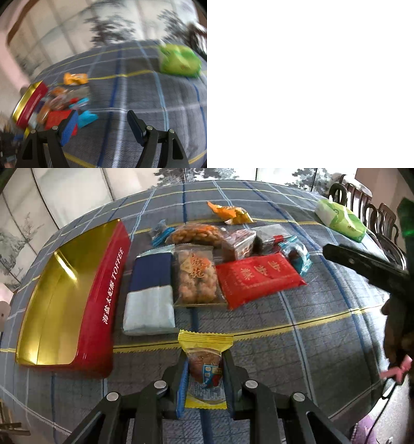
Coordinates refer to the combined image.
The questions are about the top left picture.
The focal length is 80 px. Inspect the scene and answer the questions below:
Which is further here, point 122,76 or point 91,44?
point 91,44

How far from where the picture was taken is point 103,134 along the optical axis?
12.0cm

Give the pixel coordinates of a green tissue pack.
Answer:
[180,60]

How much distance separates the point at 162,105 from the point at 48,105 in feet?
0.931

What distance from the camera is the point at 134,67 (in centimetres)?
23.4

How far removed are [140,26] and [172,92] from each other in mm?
936

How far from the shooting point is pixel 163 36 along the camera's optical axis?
692 mm

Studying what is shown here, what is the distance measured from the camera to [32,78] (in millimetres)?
1545

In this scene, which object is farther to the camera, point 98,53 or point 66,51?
point 66,51

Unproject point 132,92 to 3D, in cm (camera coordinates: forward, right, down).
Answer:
(16.8, 6.0, 1.7)

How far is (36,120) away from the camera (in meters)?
0.176

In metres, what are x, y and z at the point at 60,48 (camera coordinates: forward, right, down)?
(1.032, -0.636, -0.541)

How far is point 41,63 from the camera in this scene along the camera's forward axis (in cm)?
125.1

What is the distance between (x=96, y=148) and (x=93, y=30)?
3.348 feet

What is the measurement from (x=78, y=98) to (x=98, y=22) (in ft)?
2.990

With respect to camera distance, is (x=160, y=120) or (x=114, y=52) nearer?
(x=160, y=120)

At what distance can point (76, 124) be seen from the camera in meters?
0.144

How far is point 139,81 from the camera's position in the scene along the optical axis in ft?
0.605
